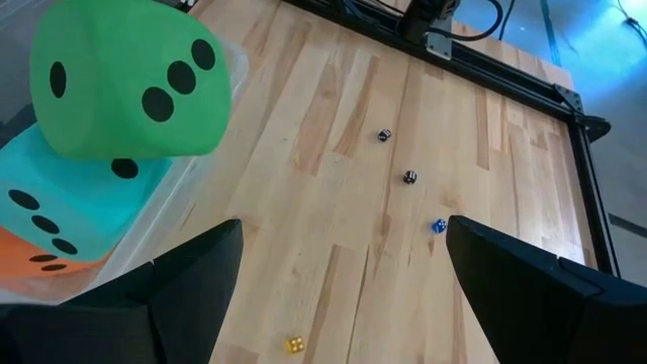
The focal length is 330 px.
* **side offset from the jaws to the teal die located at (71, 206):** left by 15.6 centimetres
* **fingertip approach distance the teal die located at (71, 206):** 7.6 centimetres
